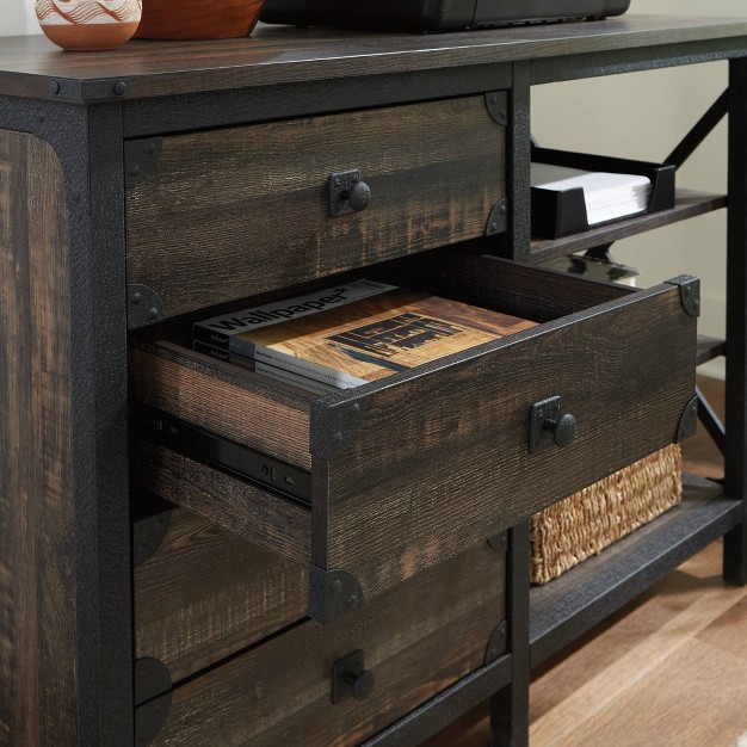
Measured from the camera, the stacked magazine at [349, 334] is 191 cm away.
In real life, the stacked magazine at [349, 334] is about 34 cm long.
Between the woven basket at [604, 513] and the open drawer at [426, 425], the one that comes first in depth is the open drawer.
